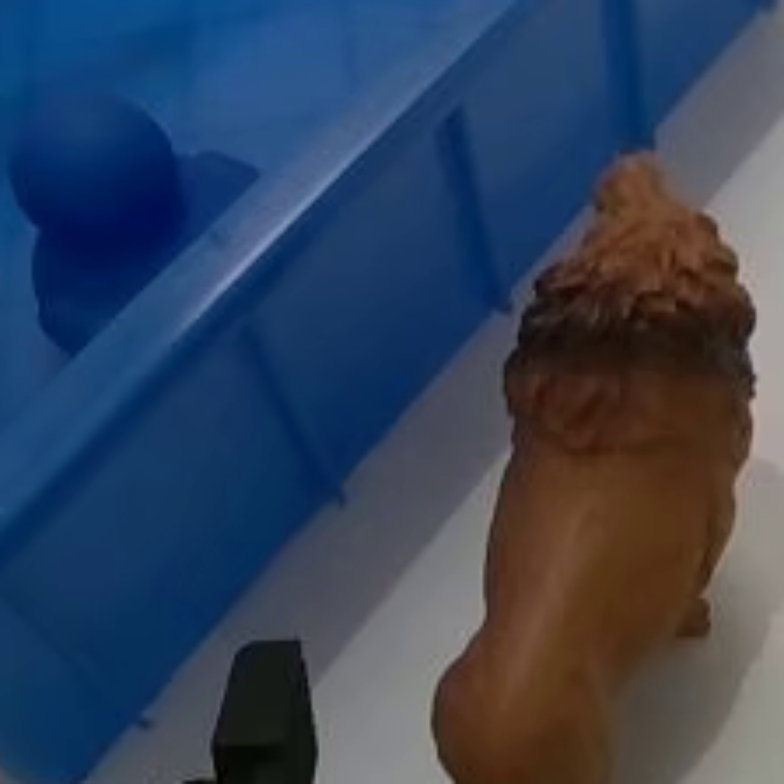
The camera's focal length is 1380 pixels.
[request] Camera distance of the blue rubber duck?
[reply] roughly 23.3 centimeters
